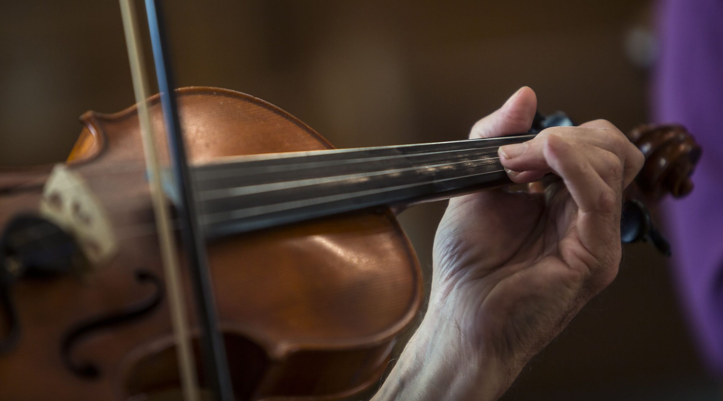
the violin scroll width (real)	4.6 cm
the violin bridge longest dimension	4.1 cm
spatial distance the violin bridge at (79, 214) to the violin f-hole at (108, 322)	4.3 cm
